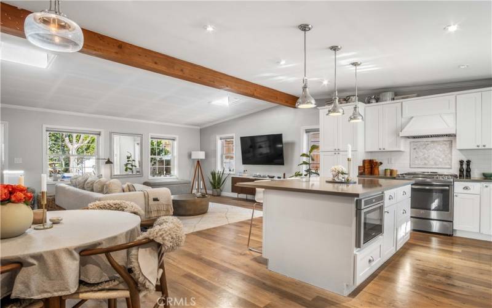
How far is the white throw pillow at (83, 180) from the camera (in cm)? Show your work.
Edge pixels: (86, 173), (81, 189)
True size ≈ 31.4 cm
Size in pixels = √((86 - 81)² + (189 - 173)²) = 17 px
Focal length ≈ 270 px
Depth = focal length × true size / size in pixels = 270 × 31.4 / 17 = 498.7 cm
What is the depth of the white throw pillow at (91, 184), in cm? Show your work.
Edge pixels: (94, 175), (87, 190)
True size ≈ 29.2 cm
Size in pixels = √((94 - 87)² + (190 - 175)²) = 17 px
Depth = focal length × true size / size in pixels = 270 × 29.2 / 17 = 463.8 cm
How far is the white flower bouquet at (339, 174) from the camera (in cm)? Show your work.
Edge pixels: (330, 173), (347, 173)
True size ≈ 20.1 cm
Size in pixels = 347 - 330 = 17 px
Depth = focal length × true size / size in pixels = 270 × 20.1 / 17 = 319.2 cm
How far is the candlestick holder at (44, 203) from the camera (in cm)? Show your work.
Edge pixels: (45, 190), (36, 229)
True size ≈ 25.0 cm
Size in pixels = √((45 - 36)² + (229 - 190)²) = 40 px
Depth = focal length × true size / size in pixels = 270 × 25.0 / 40 = 168.8 cm
